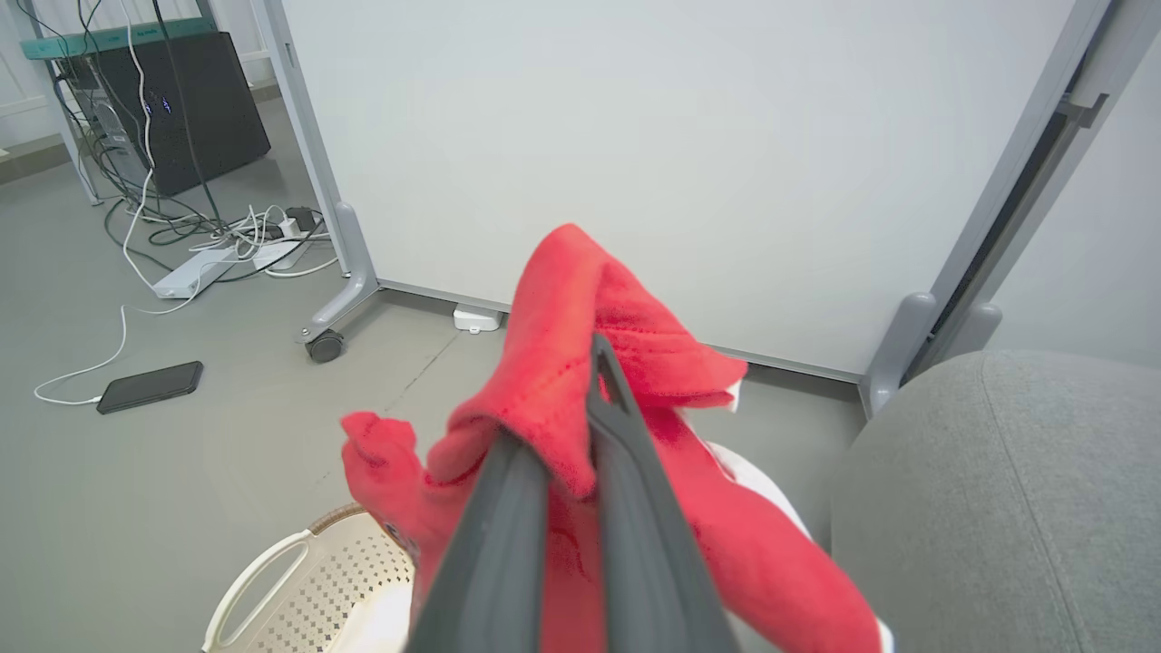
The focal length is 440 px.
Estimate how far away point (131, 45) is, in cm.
123.8
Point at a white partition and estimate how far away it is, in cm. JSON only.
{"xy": [635, 137], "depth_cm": 58.5}
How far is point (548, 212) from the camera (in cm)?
69.5
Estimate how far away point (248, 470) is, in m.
0.650
